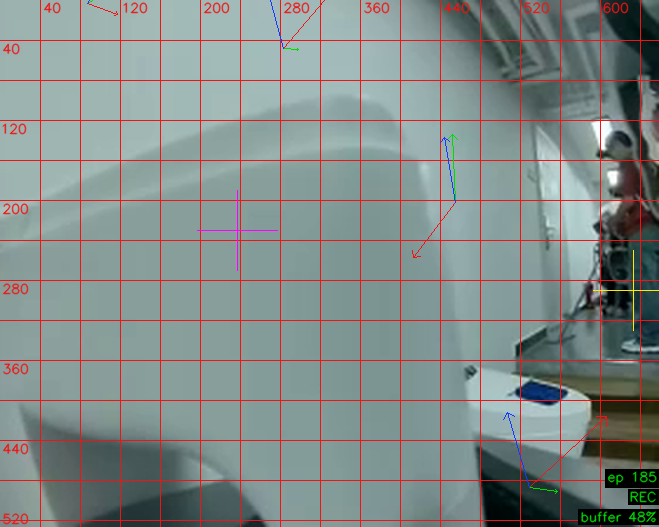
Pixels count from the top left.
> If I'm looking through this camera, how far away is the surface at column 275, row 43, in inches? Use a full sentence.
The camera is separated from the surface at column 275, row 43 by 34.9 inches.
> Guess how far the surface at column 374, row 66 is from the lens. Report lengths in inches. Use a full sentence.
The depth of the surface at column 374, row 66 is 45.1 inches.
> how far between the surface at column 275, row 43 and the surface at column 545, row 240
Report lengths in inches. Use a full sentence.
Between the surface at column 275, row 43 and the surface at column 545, row 240, the distance is 92.2 inches.
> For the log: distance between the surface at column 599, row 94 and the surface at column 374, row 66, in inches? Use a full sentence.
Between the surface at column 599, row 94 and the surface at column 374, row 66, the distance is 87.6 inches.
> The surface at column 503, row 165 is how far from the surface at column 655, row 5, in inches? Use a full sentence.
The direct distance between the surface at column 655, row 5 and the surface at column 503, row 165 works out to 82.5 inches.
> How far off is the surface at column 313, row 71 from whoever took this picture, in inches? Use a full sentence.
In camera coordinates, the surface at column 313, row 71 has a depth of 38.0 inches.
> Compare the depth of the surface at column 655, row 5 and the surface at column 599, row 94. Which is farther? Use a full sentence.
Measured from the camera, the farther of the surface at column 655, row 5 and the surface at column 599, row 94 is the surface at column 599, row 94.
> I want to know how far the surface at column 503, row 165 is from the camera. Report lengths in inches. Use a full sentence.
The distance from the camera to the surface at column 503, row 165 is 73.5 inches.
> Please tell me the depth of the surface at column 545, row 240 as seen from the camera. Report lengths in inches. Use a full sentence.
The camera sees the surface at column 545, row 240 at a depth of 92.4 inches.
